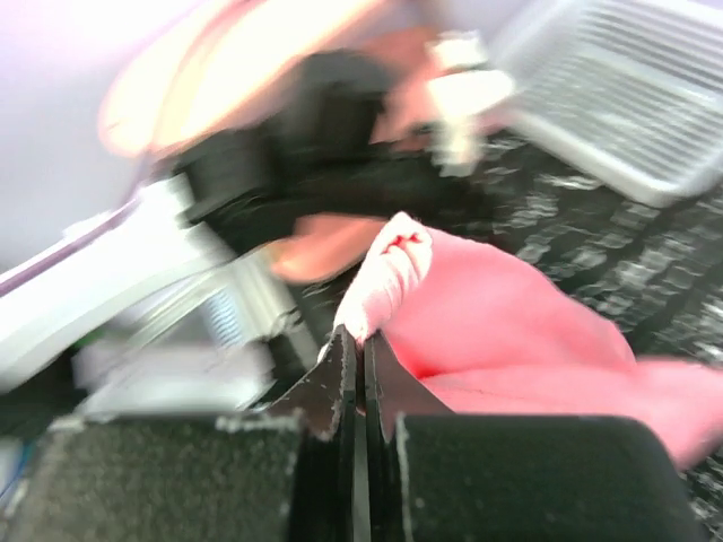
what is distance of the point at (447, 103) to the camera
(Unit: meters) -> About 0.321 m
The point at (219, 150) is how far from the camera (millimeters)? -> About 300 mm
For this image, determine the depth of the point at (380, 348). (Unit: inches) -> About 4.7 in
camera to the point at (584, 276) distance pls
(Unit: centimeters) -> About 60.3 cm
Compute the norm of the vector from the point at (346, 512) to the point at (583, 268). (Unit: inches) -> About 24.4 in
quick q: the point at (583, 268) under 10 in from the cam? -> No
